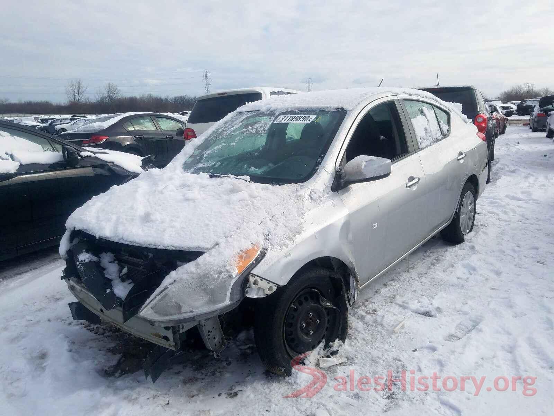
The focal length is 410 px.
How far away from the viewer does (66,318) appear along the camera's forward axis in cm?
340

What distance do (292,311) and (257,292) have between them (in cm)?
39

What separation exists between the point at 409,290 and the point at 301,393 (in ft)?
5.58

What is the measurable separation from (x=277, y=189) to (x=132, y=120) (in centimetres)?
774

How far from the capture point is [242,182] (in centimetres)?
281

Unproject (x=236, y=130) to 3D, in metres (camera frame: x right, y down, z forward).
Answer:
(-0.37, -0.70, 3.71)

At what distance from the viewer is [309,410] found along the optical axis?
2.32 meters

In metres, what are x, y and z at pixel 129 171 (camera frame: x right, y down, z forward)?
(-2.01, -0.50, 5.57)

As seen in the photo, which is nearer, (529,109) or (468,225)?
(468,225)

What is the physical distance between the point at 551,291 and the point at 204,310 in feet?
10.0

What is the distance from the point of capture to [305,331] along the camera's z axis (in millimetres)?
2621

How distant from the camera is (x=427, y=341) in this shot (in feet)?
9.55

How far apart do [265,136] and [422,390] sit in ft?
7.07

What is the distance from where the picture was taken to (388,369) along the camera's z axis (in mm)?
2658

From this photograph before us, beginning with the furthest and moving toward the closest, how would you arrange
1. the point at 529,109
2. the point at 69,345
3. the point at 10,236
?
the point at 529,109 → the point at 10,236 → the point at 69,345

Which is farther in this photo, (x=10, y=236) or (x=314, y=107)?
(x=10, y=236)

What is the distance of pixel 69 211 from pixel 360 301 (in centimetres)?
346

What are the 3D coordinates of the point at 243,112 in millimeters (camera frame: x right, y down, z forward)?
(-322, -916, 3947)

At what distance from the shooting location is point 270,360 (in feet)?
8.04

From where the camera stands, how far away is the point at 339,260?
279 cm

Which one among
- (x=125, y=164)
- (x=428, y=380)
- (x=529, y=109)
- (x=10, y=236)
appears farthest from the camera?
(x=529, y=109)

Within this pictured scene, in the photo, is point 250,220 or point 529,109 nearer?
point 250,220

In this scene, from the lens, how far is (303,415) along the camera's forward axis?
229 cm
